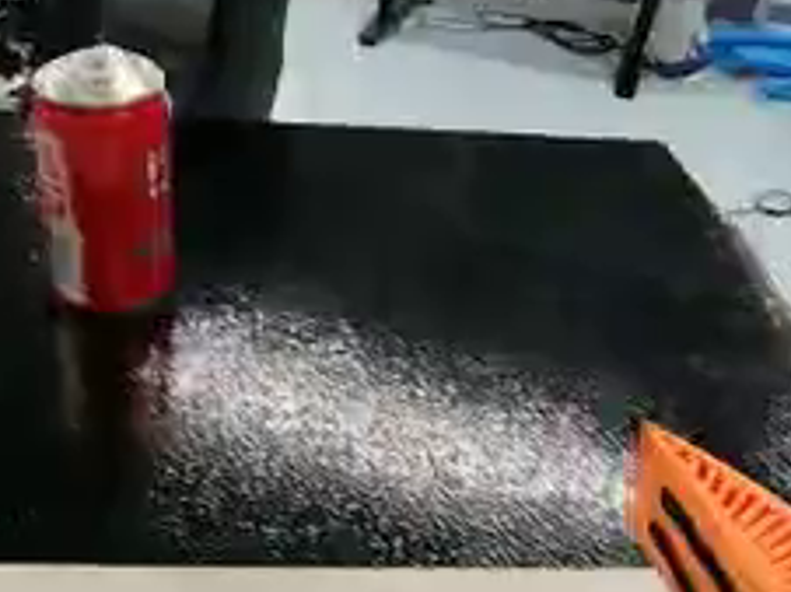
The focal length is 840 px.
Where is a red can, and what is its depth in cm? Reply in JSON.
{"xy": [99, 96], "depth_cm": 32.1}
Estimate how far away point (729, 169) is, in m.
2.403
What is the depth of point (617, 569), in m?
0.294
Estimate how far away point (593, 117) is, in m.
2.650
